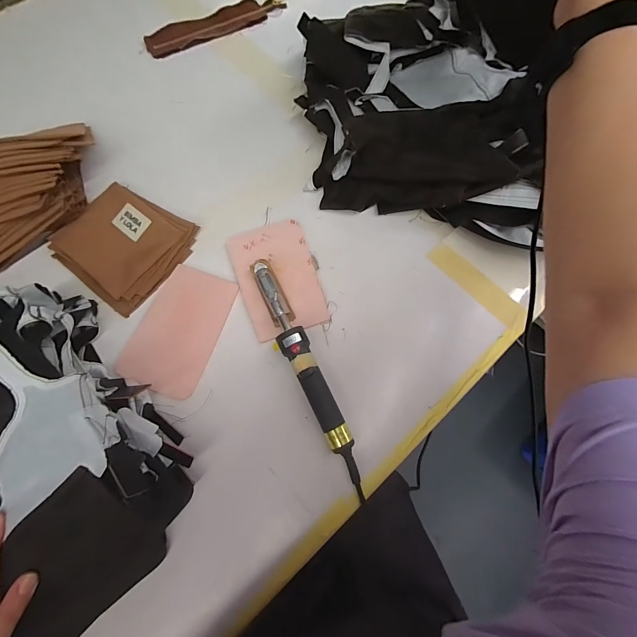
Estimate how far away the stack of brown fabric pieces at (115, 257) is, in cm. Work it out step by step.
Edges: (192, 222), (115, 310)
True span across the line of sight ≈ 17.9 cm
Apparent span = sqrt((192 - 115)^2 + (310 - 222)^2) = 117 px
Focal length ≈ 310 px
Distance from the camera = focal length * true span / apparent span = 310 * 17.9 / 117 = 47.4 cm
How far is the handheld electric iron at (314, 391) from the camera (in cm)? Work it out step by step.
Edges: (251, 270), (365, 499)
True span across the line of sight ≈ 32.8 cm
Apparent span = sqrt((365 - 251)^2 + (499 - 270)^2) = 256 px
Distance from the camera = focal length * true span / apparent span = 310 * 32.8 / 256 = 39.7 cm
